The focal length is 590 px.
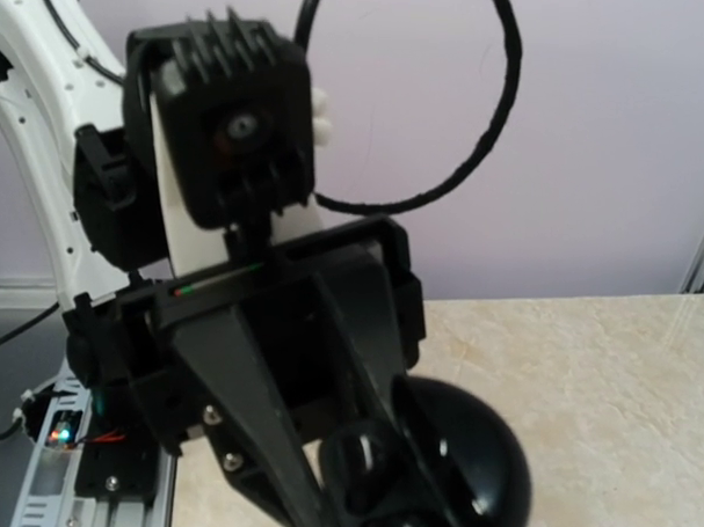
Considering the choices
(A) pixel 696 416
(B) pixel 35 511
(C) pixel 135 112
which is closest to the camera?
(C) pixel 135 112

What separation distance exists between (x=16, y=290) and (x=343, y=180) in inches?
16.68

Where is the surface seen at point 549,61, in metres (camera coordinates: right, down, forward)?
(0.221, -0.226, 0.625)

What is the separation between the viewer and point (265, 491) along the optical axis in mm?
165

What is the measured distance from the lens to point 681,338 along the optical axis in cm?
69.5

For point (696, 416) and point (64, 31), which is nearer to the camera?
point (64, 31)

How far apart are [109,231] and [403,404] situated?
207 millimetres

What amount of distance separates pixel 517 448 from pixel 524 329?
0.60 m

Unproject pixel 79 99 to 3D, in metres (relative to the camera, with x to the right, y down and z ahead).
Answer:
(-0.156, -0.094, 0.314)

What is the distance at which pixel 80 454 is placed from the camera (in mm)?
488

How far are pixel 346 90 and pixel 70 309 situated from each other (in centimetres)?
35.8

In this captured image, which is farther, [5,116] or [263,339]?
[5,116]

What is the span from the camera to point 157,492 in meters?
0.47

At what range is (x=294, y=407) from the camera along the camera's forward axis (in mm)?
191

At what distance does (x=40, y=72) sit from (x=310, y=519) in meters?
0.33

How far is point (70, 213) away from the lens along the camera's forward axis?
1.382ft

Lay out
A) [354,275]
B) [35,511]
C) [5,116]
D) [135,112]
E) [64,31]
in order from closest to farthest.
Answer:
1. [354,275]
2. [135,112]
3. [64,31]
4. [5,116]
5. [35,511]

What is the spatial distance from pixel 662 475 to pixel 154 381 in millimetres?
525

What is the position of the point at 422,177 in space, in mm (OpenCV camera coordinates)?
(83, -101, 691)

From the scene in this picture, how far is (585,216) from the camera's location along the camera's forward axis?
2.484 ft

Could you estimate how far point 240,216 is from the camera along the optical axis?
15.0cm

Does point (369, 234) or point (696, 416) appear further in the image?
point (696, 416)

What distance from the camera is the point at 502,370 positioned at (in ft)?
2.06
